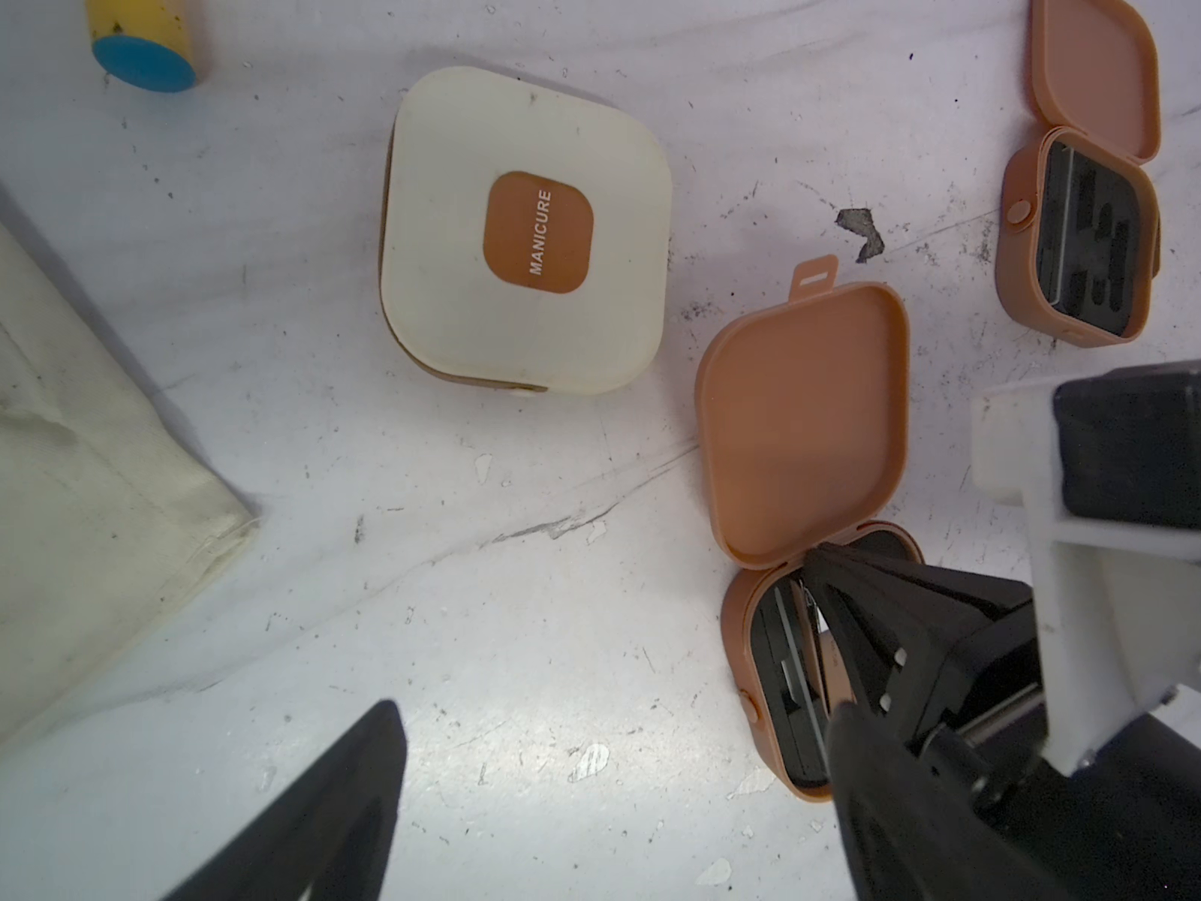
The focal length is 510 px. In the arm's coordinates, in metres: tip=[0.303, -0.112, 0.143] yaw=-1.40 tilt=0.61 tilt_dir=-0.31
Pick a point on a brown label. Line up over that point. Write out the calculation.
Brown label: pixel (541, 217)
Spot straight below the gripper: (533, 591)
Error right in the image ≈ -0.002 m
Error up in the image ≈ 0.137 m
Image right, in the arm's axes = (cos(yaw), sin(yaw)) = (cos(-1.40), sin(-1.40)) = (0.170, -0.985)
Image up, in the arm's axes = (-sin(yaw), cos(yaw)) = (0.985, 0.170)
Move = error right · image right + error up · image up = -0.002 · (0.170, -0.985) + 0.137 · (0.985, 0.170) = (0.135, 0.025) m
Target = tip + move = (0.303, -0.112) + (0.135, 0.025) = (0.438, -0.087) m
Distance to move = √(0.135² + 0.025²) = 0.137 m
Lined up to begin with (within 0.02 m)? 0.137 ≥ 0.02, so no
